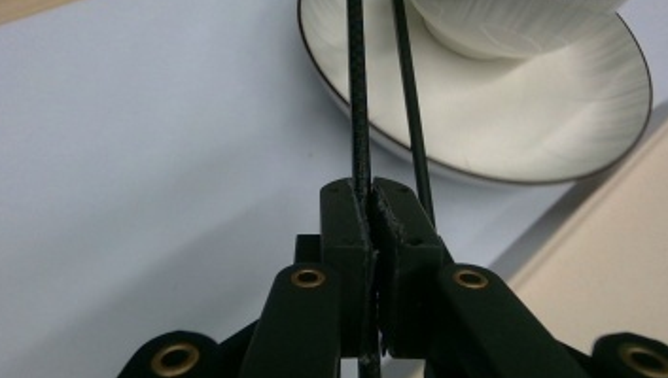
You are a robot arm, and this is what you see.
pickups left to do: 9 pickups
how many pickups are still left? 9 pickups left
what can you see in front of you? there's a white saucer with a white cup or bowl on it, two thin black sticks, and the black gripper on a pale surface.
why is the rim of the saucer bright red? it isn't red, the rim is dark
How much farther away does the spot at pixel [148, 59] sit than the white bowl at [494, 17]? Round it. 3 centimetres.
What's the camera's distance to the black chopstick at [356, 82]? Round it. 12 centimetres.
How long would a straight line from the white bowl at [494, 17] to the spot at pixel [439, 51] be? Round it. 6 centimetres.
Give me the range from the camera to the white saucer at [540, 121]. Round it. 22 centimetres.
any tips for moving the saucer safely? keep it level and move it slowly so the piece sitting on it doesn't slide off.
